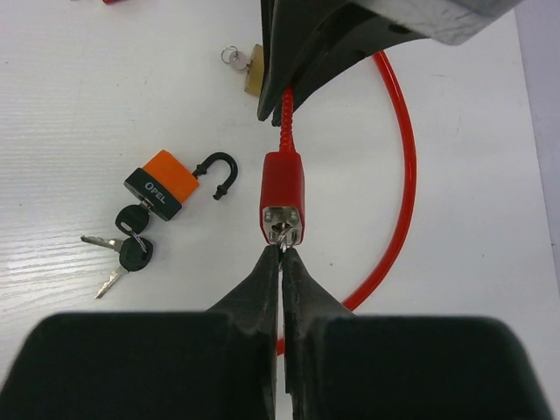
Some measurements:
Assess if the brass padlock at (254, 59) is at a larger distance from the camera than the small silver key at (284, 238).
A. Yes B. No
A
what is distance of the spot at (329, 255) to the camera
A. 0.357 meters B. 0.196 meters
A
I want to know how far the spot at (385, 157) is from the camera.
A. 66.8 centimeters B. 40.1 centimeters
B
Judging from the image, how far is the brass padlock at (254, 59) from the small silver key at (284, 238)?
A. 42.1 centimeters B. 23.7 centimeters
B
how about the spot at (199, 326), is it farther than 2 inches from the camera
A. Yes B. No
B
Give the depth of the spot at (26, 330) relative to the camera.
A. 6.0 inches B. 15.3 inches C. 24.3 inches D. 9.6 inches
D
